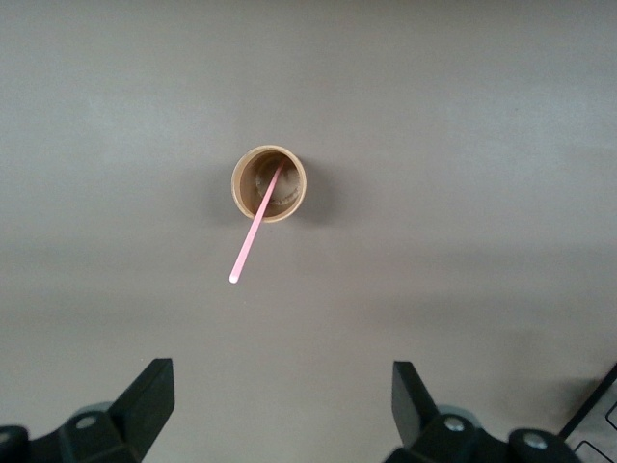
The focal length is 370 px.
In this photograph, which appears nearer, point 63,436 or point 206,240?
point 63,436

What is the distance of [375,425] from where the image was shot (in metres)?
0.583

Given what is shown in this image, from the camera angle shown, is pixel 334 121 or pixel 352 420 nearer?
pixel 334 121

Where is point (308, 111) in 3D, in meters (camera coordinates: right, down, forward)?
(-0.003, -0.166, 0.508)

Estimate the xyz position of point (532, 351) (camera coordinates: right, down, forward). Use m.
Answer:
(0.335, 0.179, 0.559)

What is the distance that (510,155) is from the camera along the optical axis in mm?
513

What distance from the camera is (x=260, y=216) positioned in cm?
40.0

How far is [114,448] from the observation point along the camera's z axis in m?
0.088

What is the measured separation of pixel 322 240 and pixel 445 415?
0.430 m

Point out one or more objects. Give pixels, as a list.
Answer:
- chopstick [254,231]

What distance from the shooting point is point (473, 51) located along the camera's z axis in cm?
49.2

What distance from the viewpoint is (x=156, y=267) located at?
1.791 ft

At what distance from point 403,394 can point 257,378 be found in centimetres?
48.8

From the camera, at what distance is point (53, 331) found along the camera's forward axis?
0.563 metres

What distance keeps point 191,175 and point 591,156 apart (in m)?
0.558

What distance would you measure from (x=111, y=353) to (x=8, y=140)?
0.340m

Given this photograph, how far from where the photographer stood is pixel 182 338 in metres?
0.563

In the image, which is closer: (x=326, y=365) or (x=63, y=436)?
(x=63, y=436)
